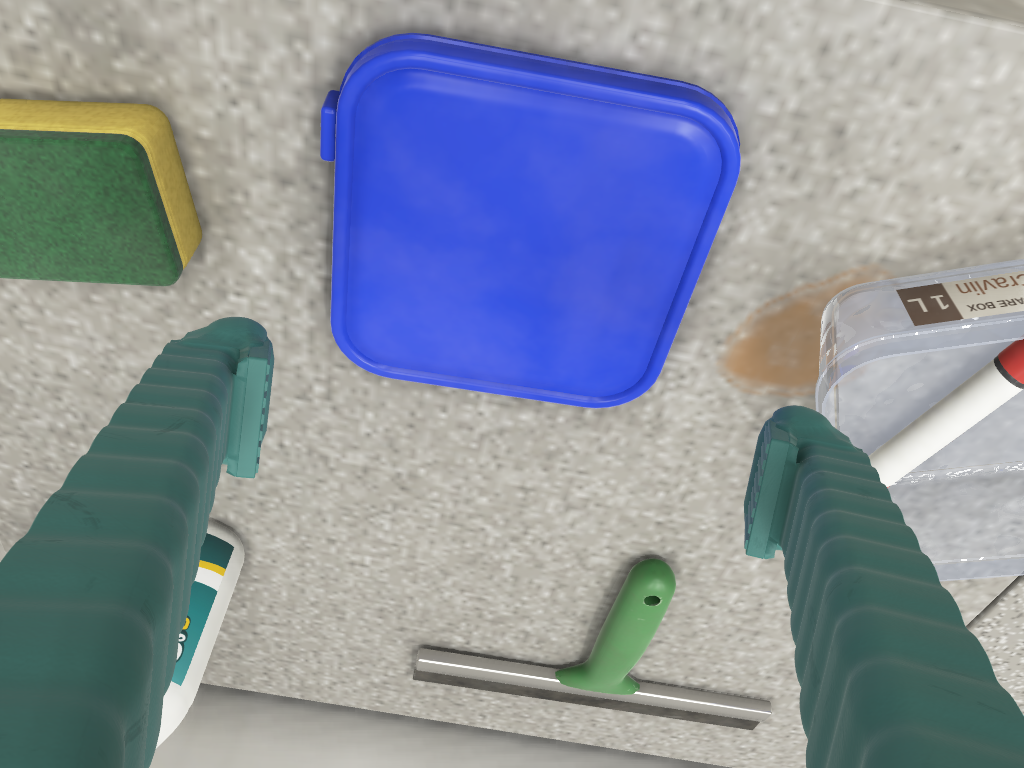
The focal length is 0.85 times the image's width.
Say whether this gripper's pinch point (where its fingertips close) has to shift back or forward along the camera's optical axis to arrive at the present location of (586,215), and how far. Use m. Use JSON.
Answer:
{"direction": "forward", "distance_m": 0.032}

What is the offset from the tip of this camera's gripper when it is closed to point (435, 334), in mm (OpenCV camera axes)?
(-33, -37, 78)

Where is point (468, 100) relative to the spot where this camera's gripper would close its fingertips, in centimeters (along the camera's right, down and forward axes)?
(-1.5, -11.5, 0.1)

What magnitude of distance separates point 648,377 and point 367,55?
0.595ft

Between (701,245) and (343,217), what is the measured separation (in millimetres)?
140

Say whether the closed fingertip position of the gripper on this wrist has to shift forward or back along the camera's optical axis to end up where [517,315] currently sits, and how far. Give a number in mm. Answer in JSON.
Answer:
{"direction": "forward", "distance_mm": 68}

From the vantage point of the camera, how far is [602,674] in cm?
56.6

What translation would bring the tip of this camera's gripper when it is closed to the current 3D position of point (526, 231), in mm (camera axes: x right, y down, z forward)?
(6, -75, 38)

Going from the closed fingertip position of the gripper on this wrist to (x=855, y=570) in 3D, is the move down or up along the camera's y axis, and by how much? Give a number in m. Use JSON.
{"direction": "down", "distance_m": 0.019}

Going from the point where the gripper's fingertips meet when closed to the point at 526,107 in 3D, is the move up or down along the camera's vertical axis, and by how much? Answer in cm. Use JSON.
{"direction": "up", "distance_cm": 11.2}

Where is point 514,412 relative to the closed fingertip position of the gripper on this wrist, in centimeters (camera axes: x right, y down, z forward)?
(0.1, -0.2, 13.1)

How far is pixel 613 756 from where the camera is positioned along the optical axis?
0.70 m

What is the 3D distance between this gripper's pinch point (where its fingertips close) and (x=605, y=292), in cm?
8.8

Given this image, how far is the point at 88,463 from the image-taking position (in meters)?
0.15

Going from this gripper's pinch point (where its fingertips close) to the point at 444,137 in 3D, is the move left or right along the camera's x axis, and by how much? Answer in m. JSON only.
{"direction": "left", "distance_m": 0.024}

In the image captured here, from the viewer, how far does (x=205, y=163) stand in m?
0.35

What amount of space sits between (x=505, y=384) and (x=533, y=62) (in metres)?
0.15

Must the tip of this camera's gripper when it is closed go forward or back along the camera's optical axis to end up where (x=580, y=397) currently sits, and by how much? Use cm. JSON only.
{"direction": "forward", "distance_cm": 10.2}

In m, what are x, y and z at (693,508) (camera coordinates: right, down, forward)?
(0.099, 0.068, 0.474)

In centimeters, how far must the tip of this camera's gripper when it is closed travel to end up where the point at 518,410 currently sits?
13.0
